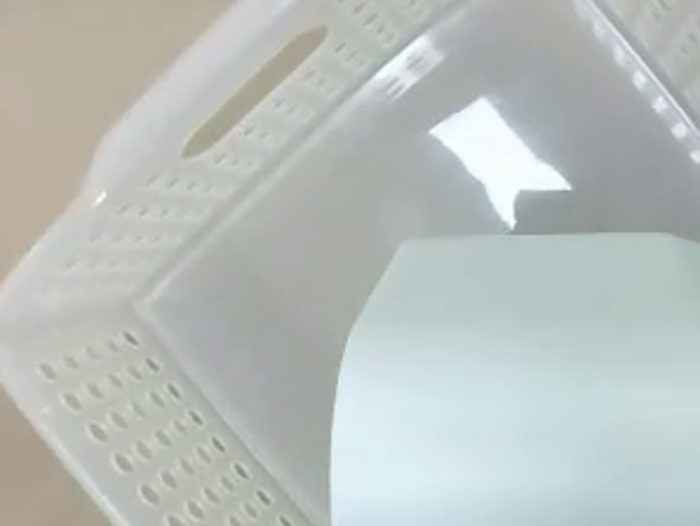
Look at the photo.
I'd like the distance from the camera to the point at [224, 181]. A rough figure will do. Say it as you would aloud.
Twenty-seven centimetres

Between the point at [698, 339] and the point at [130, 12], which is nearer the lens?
The point at [698, 339]

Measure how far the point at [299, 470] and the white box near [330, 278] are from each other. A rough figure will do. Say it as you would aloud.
Seven centimetres

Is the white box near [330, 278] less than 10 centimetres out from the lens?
Nope

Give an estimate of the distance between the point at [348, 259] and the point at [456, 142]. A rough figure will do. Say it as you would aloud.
Five centimetres

